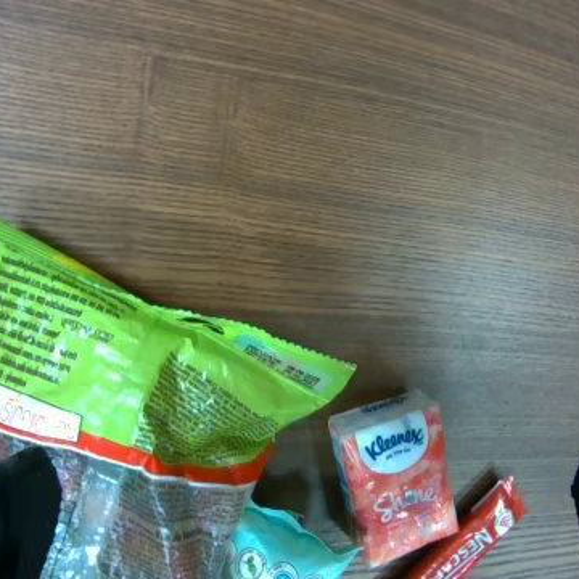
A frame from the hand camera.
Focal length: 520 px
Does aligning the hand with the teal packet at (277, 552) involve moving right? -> no
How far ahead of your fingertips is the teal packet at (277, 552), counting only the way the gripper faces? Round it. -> 9 centimetres
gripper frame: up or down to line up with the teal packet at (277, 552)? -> down
